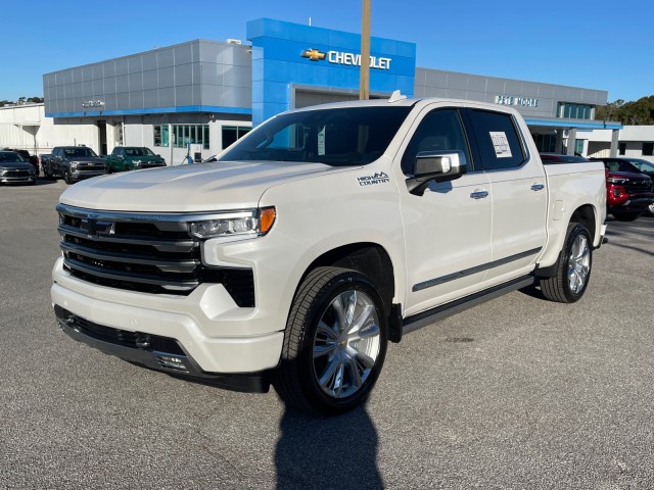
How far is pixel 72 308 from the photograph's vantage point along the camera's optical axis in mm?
3789

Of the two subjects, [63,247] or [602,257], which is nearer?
[63,247]

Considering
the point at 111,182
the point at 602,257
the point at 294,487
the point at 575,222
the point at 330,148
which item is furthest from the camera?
the point at 602,257

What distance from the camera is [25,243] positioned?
10875mm

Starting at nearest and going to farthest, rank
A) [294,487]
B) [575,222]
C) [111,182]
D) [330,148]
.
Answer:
[294,487] < [111,182] < [330,148] < [575,222]

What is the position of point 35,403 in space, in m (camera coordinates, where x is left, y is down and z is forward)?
(1.91, 1.04, 3.99)

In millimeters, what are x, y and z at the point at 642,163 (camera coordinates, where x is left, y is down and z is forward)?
(-10537, -2715, 20359)

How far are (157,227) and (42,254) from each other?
285 inches

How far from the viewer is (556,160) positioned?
691cm

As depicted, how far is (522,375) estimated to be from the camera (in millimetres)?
4523

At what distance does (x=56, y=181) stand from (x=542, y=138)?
4401 cm

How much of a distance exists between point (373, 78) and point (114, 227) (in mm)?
33469

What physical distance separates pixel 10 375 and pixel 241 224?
8.06ft

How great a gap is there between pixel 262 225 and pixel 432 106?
213cm

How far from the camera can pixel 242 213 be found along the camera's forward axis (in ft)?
10.8

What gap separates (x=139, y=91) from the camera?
1677 inches

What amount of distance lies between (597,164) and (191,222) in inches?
208

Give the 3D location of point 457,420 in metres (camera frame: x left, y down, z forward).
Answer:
(-0.81, 1.09, 3.77)

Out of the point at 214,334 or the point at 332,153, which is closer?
the point at 214,334

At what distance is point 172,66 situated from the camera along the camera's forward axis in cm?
3862

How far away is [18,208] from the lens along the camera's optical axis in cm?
1762

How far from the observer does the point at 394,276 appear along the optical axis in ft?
13.7
